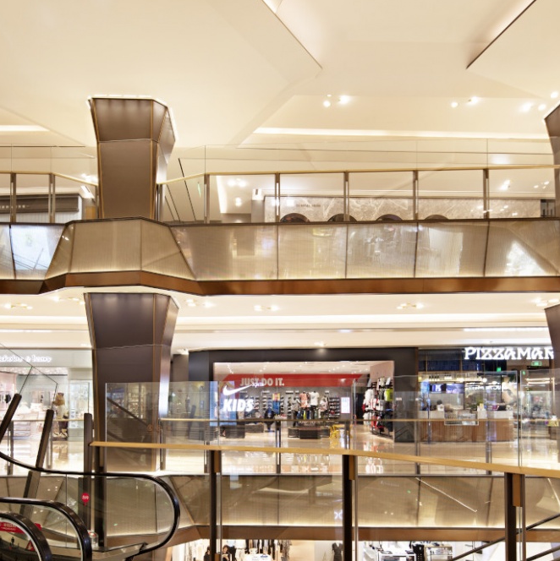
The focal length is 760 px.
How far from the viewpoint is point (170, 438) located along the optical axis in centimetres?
1051

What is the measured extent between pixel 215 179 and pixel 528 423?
8942 mm

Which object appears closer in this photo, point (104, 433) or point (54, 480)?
point (54, 480)

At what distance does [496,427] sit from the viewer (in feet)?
25.2

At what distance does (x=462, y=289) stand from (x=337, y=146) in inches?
242

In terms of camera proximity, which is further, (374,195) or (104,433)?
(374,195)

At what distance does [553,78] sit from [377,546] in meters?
11.8

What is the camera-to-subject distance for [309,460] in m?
6.96

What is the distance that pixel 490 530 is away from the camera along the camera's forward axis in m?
5.06

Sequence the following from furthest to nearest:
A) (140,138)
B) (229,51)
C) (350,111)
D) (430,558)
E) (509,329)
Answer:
(509,329) → (350,111) → (140,138) → (229,51) → (430,558)

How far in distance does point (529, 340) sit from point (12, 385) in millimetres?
20239

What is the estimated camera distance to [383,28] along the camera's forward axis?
1270 centimetres

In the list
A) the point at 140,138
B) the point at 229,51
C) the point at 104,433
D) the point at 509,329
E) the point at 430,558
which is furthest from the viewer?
the point at 509,329

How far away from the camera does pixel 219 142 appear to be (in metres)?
17.6

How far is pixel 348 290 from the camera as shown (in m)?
14.6

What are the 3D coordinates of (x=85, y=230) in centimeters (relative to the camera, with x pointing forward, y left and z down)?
(1348, 350, -91)

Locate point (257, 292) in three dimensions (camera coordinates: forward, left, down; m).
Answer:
(14.55, 0.43, 0.22)

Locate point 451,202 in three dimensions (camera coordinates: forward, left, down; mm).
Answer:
(14565, -3285, -1516)

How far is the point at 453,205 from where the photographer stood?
14.6 m

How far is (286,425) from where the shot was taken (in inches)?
338

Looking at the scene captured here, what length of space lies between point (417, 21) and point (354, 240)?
166 inches

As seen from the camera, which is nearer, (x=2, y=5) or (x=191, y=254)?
(x=2, y=5)

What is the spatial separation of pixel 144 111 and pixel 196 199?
202 centimetres
